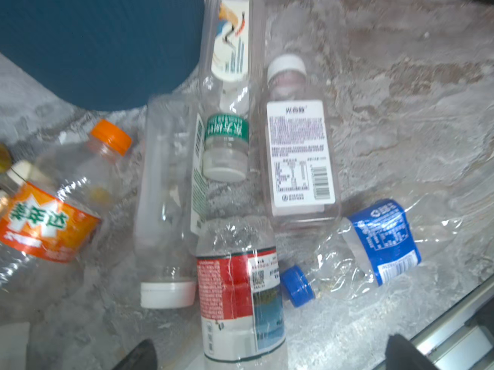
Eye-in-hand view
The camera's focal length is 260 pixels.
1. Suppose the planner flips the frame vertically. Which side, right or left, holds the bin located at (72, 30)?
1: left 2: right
1
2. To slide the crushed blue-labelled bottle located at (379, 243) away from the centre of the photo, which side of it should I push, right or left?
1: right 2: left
2
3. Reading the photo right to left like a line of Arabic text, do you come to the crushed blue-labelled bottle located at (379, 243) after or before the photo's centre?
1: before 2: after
1
